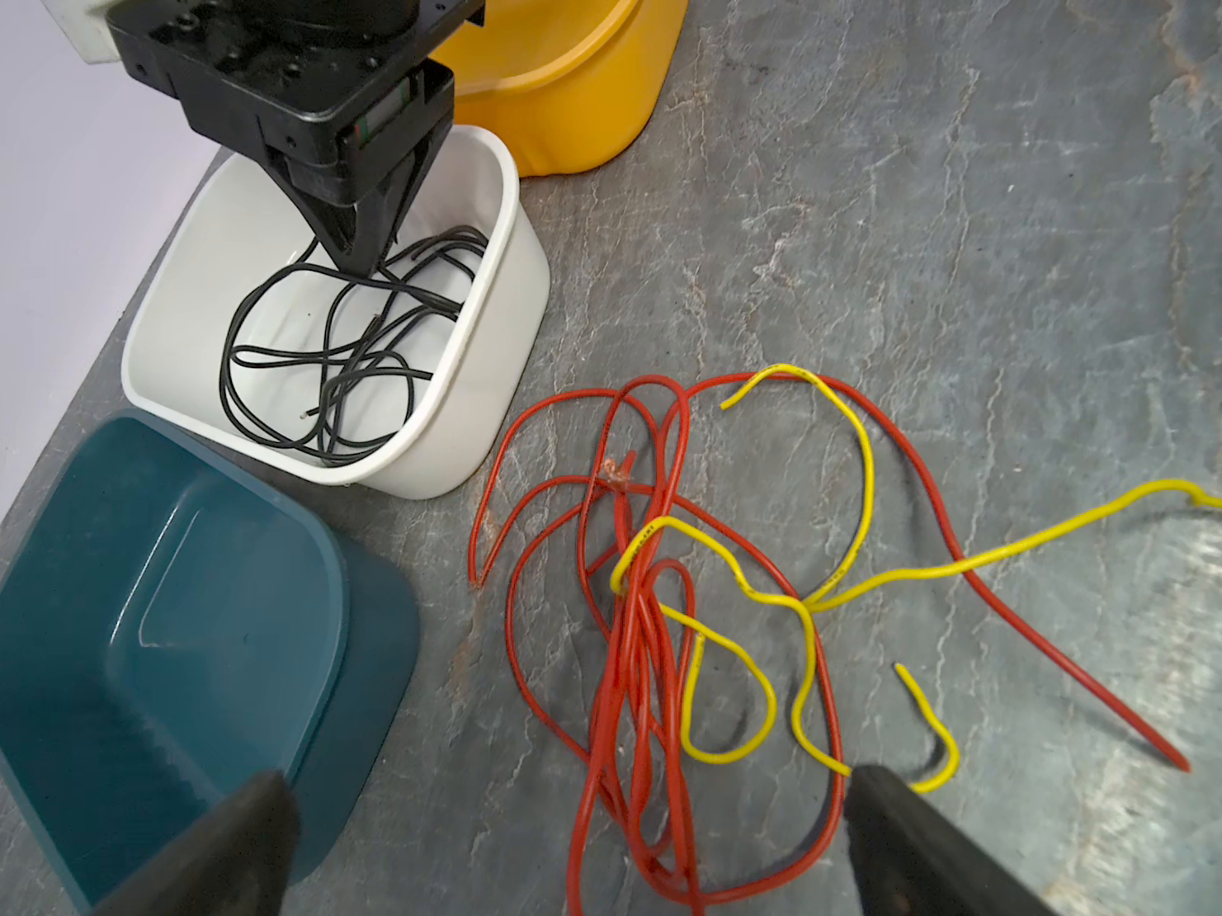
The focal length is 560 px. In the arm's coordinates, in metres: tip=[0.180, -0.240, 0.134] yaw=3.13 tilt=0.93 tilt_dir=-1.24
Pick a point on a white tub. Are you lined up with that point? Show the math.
White tub: pixel (484, 403)
Spot straight below the gripper: (682, 771)
Offset right in the picture: about -0.073 m
Offset up in the picture: about 0.139 m
Picture right, in the arm's axes = (cos(yaw), sin(yaw)) = (cos(3.13), sin(3.13)) = (-1.000, 0.012)
Picture up, in the arm's axes = (-sin(yaw), cos(yaw)) = (-0.012, -1.000)
Move = offset right * picture right + offset up * picture up = -0.073 * (-1.000, 0.012) + 0.139 * (-0.012, -1.000) = (0.071, -0.140) m
Goal = tip + move = (0.180, -0.240) + (0.071, -0.140) = (0.251, -0.380) m
Length of the move = sqrt(0.071^2 + (-0.140)^2) = 0.157 m
Lined up (within 0.02 m)? 0.157 >= 0.02, so no
